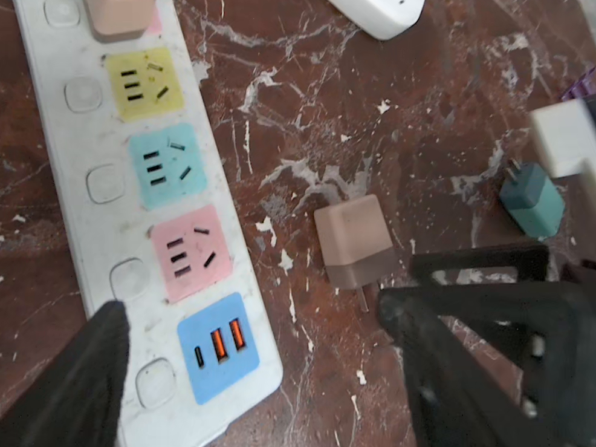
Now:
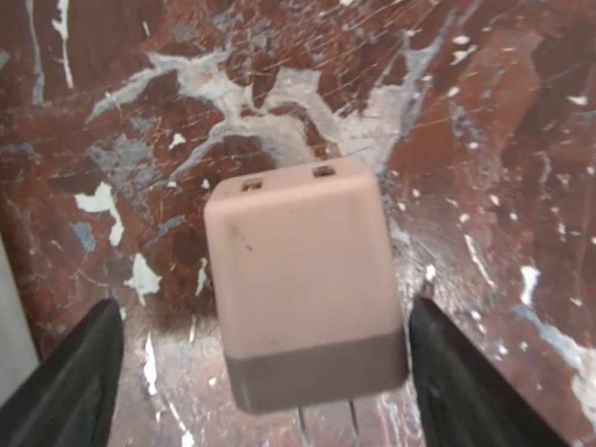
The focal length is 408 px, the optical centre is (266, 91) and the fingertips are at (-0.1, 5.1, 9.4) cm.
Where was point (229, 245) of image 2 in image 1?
[342, 220]
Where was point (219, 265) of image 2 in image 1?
[338, 229]
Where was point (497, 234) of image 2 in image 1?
[401, 227]
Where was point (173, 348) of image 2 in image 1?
[301, 294]
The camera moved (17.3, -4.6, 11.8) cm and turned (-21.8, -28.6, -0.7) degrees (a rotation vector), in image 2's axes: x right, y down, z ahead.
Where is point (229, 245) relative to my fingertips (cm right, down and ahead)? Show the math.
In image 1: (342, 220)
Lens distortion: small
With the camera's turn undone = (342, 220) rotated by (21.8, 28.6, 0.7) degrees = (587, 72)
Parallax in x = 587 - 229 = 358 px
Pixels from centre = 587 - 266 = 321 px
Depth = (focal length · move right - pixels from centre · move ahead) / parallax = (408 · 17.3 - 321 · 11.8) / 358 = (7058.4 - 3787.8) / 358 = 3270.6 / 358 = 9.1 cm
Right of the camera ≈ -0.8 cm
Down from the camera ≈ 3.2 cm
From the fingertips = (right, down, depth) - fingertips = (-0.8, 3.2, 9.1) - (-0.1, 5.1, 9.4) = (-0.7, -1.9, -0.3) cm
Is that point where the fingertips would close? maybe
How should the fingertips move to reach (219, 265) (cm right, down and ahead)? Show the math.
In image 1: (338, 229)
Lens distortion: small
With the camera's turn undone = (338, 229) rotated by (21.8, 28.6, 0.7) degrees = (579, 81)
Parallax in x = 579 - 219 = 360 px
Pixels from centre = 579 - 266 = 313 px
Depth = (focal length · move right - pixels from centre · move ahead) / parallax = (408 · 17.3 - 313 · 11.8) / 360 = (7058.4 - 3693.4) / 360 = 3365 / 360 = 9.3 cm
Right of the camera ≈ -1.1 cm
Down from the camera ≈ 3.7 cm
From the fingertips = (right, down, depth) - fingertips = (-1.1, 3.7, 9.3) - (-0.1, 5.1, 9.4) = (-1.0, -1.4, -0.1) cm
Is that point where the fingertips would close? maybe
